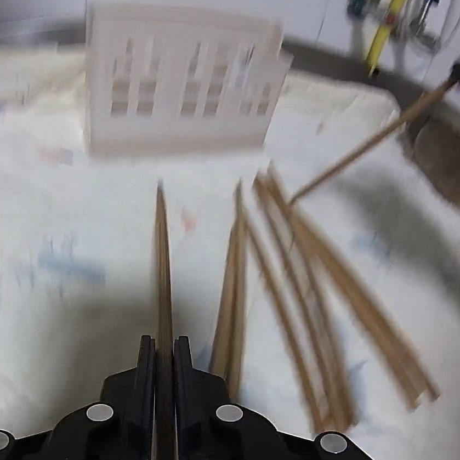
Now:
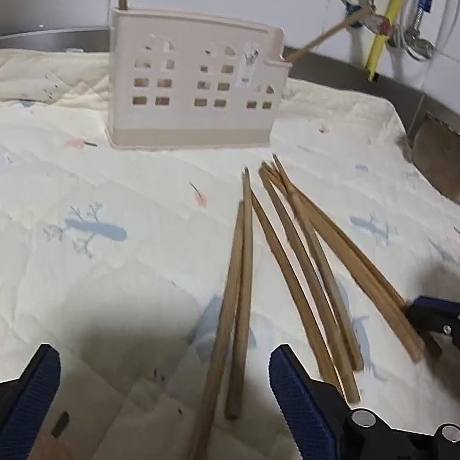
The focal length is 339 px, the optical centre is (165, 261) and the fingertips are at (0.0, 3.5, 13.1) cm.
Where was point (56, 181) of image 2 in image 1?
[28, 207]
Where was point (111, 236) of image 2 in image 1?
[87, 274]
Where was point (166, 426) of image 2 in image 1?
out of view
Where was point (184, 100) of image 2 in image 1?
[170, 105]
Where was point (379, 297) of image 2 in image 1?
[379, 337]
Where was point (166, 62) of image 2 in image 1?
[150, 63]
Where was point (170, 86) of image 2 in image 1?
[154, 91]
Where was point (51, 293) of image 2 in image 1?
[25, 349]
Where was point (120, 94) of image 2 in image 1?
[98, 102]
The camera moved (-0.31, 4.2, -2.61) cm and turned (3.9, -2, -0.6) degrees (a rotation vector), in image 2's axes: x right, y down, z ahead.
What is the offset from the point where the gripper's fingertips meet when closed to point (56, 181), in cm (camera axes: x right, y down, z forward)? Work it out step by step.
In image 1: (28, 207)
Lens distortion: large, but it has little effect on this depth
Corrected for the turn = (28, 207) rotated by (-3.9, 2, 0.6) degrees = (43, 230)
Parallax in y = 230 - 181 = 49 px
Pixels from centre = 230 - 261 = -31 px
Depth = (focal length * move down - pixels from centre * move ahead) / parallax = (339 * 4.2 - (-31) * (-2.61)) / 49 = (1423.8 - 80.91) / 49 = 1342.89 / 49 = 27.4 cm
Right of the camera: about -9.3 cm
Down from the camera: about -6.8 cm
From the fingertips = (right, down, depth) - fingertips = (-9.3, -6.8, 27.4) - (0.0, 3.5, 13.1) = (-9.3, -10.3, 14.3) cm
If I closed now, would that point be between the fingertips? no
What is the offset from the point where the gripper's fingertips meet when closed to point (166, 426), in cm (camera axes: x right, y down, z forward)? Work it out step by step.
In image 1: out of view, so can't triangulate
Depth: about 14.9 cm
Right of the camera: about 0.1 cm
Down from the camera: about 8.0 cm
From the fingertips = (right, down, depth) - fingertips = (0.1, 8.0, 14.9) - (0.0, 3.5, 13.1) = (0.1, 4.5, 1.8) cm
If I closed now, would that point be between the fingertips? no
